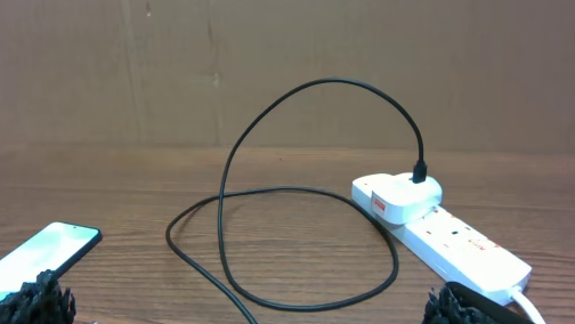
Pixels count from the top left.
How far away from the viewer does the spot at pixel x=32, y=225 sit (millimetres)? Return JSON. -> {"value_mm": 433}
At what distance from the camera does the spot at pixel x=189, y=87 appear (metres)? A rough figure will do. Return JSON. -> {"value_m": 0.61}
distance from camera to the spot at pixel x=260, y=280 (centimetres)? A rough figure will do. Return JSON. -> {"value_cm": 35}
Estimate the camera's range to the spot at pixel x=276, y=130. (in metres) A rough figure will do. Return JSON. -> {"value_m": 0.63}
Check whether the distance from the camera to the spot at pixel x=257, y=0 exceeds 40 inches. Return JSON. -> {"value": false}
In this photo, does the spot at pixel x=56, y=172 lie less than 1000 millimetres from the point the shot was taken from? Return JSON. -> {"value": true}
